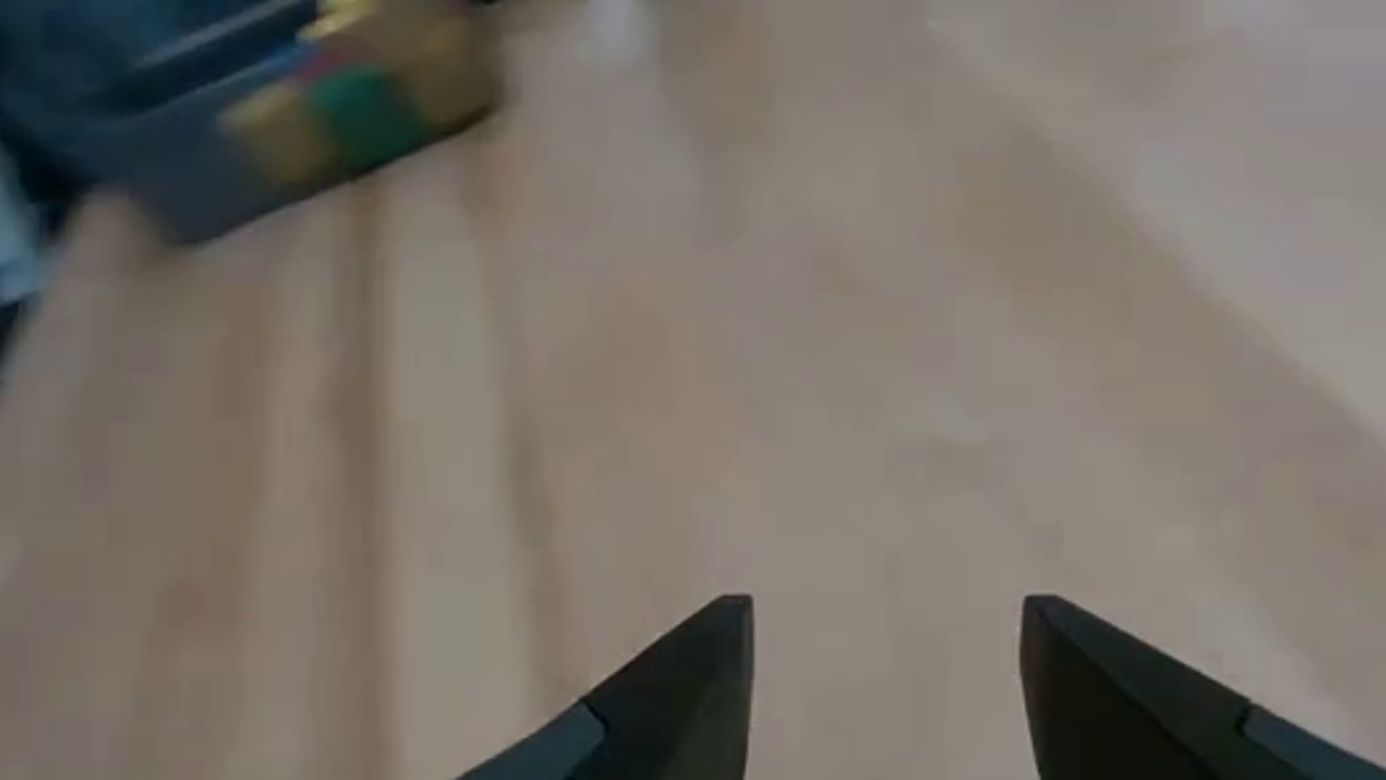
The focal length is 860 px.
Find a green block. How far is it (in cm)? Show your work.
Location: (359, 106)
Opposite edges: (333, 135), (396, 96)
Apparent size = sqrt((396 - 333)^2 + (135 - 96)^2) = 74 px
Physical size ≈ 3.4 cm
Distance from the camera = focal length * physical size / apparent size = 860 * 3.4 / 74 = 39.5 cm
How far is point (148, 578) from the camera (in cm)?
26.6
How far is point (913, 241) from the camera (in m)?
0.267
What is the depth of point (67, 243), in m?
0.444
